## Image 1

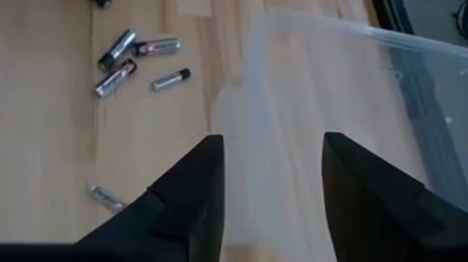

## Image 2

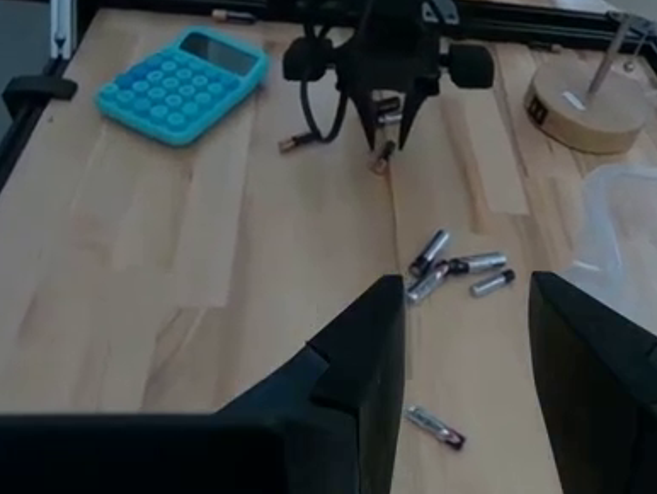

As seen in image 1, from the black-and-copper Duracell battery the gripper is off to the right.
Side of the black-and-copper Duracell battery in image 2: right.
